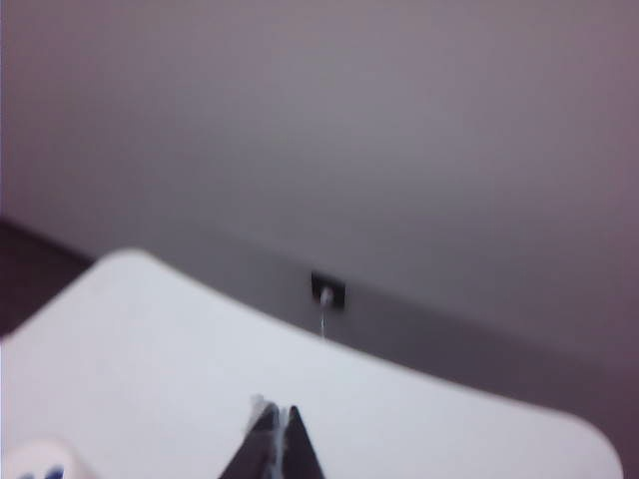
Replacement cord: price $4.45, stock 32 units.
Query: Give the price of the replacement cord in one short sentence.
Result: The replacement cord costs $4.45.
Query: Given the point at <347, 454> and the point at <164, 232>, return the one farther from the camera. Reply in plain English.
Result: Between the point at <347, 454> and the point at <164, 232>, the greater distance from the camera belongs to the point at <164, 232>.
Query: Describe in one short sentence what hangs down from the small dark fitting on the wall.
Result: A thin, pale cord hangs down from it.
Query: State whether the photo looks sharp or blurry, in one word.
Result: Blurry
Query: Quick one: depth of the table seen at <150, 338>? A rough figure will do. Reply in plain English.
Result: The distance from the camera to the table seen at <150, 338> is 60 cm.
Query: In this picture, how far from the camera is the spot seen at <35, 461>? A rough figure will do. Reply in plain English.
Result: The distance between the lens and the spot seen at <35, 461> is 47 cm.
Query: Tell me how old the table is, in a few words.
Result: Can't tell from the photo.
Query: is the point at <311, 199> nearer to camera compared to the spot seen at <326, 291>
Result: Yes.
